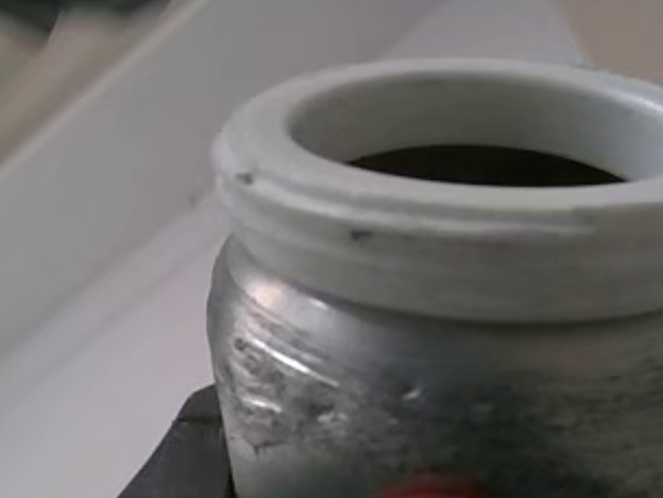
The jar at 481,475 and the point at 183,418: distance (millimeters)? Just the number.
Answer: 32
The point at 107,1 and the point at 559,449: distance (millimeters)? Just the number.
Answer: 143
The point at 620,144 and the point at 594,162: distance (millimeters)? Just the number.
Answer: 3
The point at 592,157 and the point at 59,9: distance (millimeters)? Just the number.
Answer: 134
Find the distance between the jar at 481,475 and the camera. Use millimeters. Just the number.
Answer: 56
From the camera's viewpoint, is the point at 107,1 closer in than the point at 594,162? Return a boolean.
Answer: false
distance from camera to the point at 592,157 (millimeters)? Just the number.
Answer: 70
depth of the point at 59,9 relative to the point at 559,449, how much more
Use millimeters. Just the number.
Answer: 119
